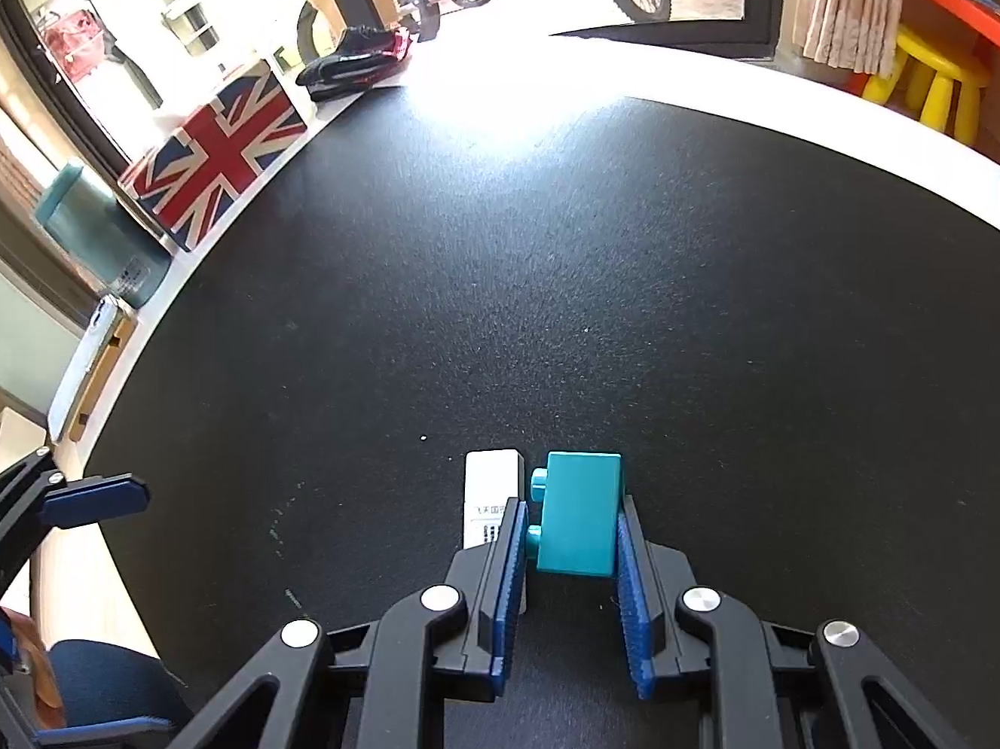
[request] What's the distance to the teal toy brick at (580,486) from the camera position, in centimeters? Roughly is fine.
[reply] Estimated at 11 cm.
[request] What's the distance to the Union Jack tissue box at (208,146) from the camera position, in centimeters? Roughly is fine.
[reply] Estimated at 26 cm.
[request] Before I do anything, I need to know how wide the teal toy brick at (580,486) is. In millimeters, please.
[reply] I'd say 18 mm.
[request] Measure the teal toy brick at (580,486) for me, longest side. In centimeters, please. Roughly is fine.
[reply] Somewhere around 3 cm.
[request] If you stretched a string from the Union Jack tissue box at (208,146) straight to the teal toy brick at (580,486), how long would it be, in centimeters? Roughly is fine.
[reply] Roughly 41 cm.
